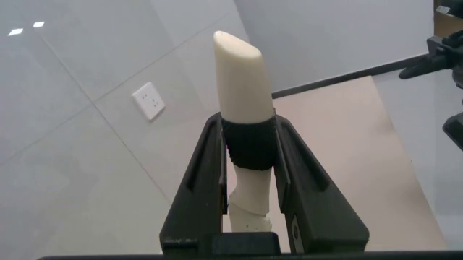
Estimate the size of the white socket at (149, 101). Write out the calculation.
True size: about 8.9 cm
Opposite edges: (140, 87), (158, 114)
Size in pixels = sqrt((158 - 140)^2 + (114 - 87)^2) = 32 px
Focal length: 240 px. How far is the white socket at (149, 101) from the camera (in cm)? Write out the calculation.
Depth = focal length * true size / size in pixels = 240 * 8.9 / 32 = 66.8 cm
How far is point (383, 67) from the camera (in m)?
2.25
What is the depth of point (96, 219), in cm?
48.0
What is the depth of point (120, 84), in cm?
58.1
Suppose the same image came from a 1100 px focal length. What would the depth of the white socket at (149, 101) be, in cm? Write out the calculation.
Depth = focal length * true size / size in pixels = 1100 * 8.9 / 32 = 305.9 cm
